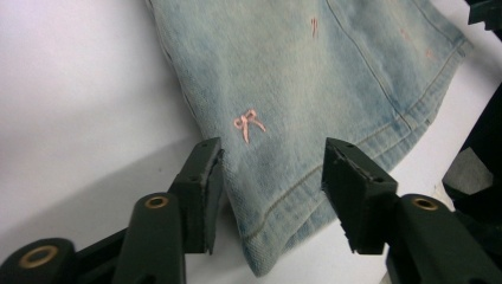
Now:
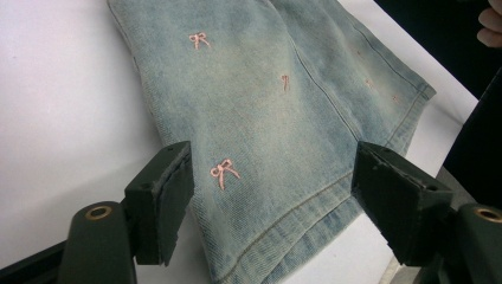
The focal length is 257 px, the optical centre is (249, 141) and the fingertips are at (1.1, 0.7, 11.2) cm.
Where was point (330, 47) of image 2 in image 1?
out of view
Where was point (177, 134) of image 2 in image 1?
[198, 77]
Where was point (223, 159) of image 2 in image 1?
[247, 109]
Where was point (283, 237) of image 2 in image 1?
[309, 195]
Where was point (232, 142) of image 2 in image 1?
[257, 91]
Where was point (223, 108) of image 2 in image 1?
[245, 53]
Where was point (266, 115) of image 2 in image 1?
[294, 63]
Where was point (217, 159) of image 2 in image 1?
[240, 109]
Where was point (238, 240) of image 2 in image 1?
[263, 197]
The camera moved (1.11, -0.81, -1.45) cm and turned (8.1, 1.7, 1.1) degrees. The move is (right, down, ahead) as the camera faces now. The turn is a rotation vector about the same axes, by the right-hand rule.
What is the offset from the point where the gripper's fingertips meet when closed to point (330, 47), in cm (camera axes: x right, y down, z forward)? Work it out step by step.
In image 1: out of view, so can't triangulate
Estimated depth ≈ 29.6 cm
Right of the camera = (x - centre x) × depth / focal length = (330 - 249) × 29.6 / 257 = 9.3 cm
Down from the camera = (y - centre y) × depth / focal length = (47 - 141) × 29.6 / 257 = -10.8 cm
From the fingertips = (right, down, depth) - fingertips = (9.3, -10.8, 29.6) - (1.1, 0.7, 11.2) = (8.2, -11.5, 18.4) cm
Between the fingers? no
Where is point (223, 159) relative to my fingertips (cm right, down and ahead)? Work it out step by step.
In image 1: (247, 109)
Lens distortion: small
With the camera's turn undone = (247, 109) rotated by (-8.1, -1.7, -1.1) degrees = (239, 146)
Parallax in x = 239 - 223 = 16 px
Pixels from centre = 239 - 249 = -10 px
Depth = (focal length × move right - pixels from centre × move ahead) / parallax = (257 × 1.11 - (-10) × (-1.45)) / 16 = (285.27 - 14.5) / 16 = 270.77 / 16 = 16.9 cm
Right of the camera = (x - centre x) × depth / focal length = (223 - 249) × 16.9 / 257 = -1.7 cm
Down from the camera = (y - centre y) × depth / focal length = (159 - 141) × 16.9 / 257 = 1.2 cm
From the fingertips = (right, down, depth) - fingertips = (-1.7, 1.2, 16.9) - (1.1, 0.7, 11.2) = (-2.8, 0.5, 5.7) cm
Between the fingers? no
